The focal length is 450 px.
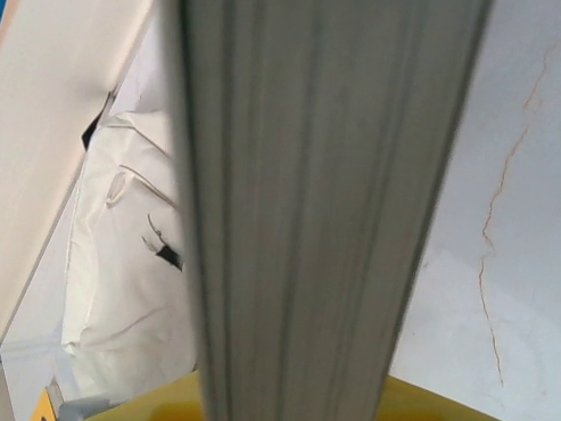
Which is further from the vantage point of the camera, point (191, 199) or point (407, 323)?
point (407, 323)

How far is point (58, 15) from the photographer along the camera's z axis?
493 millimetres

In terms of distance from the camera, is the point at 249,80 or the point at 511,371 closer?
the point at 249,80

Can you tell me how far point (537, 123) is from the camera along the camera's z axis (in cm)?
23.7

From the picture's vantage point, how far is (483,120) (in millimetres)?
257

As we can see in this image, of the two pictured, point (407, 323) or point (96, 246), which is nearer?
point (407, 323)

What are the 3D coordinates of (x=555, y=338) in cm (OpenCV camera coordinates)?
(14.4, 6.7, 22.7)

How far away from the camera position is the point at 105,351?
0.485 meters

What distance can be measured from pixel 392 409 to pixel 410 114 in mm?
49

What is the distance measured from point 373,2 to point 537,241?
0.235 meters

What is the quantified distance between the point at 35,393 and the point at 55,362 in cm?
10.5

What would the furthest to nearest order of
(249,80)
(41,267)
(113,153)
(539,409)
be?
(41,267) → (113,153) → (539,409) → (249,80)

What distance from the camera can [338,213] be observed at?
4.7cm

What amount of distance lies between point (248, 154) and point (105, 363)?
20.12 inches

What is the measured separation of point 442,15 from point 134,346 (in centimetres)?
45.6

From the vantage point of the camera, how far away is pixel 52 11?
19.26 inches

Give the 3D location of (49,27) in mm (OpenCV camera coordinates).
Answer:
(-254, -201, 499)

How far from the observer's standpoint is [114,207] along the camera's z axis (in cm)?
44.0

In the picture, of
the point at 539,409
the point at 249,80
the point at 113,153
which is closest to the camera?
the point at 249,80

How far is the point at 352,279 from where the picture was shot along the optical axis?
50 millimetres

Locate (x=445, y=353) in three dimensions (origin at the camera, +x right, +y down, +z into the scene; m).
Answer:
(0.101, 0.087, 0.267)

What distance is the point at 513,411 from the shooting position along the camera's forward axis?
240 mm

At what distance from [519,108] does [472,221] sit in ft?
0.221
